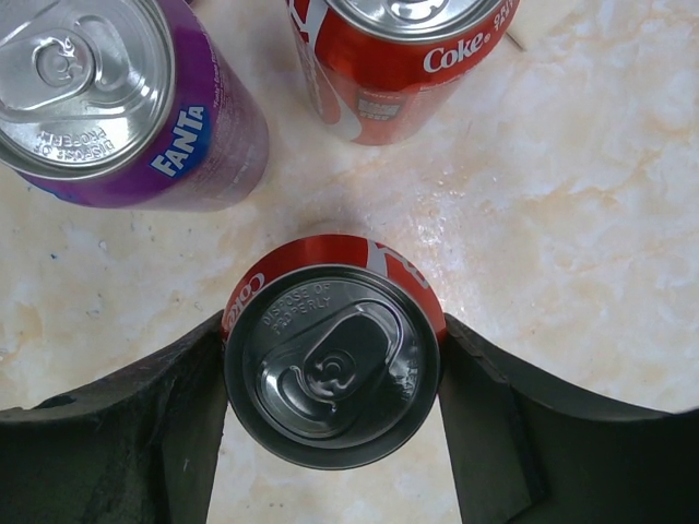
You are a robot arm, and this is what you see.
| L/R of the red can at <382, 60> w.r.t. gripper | right |
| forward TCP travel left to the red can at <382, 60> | 3 centimetres |
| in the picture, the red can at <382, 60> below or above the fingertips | above |
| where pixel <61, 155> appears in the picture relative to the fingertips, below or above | above |
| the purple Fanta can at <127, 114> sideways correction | left by 5 centimetres |
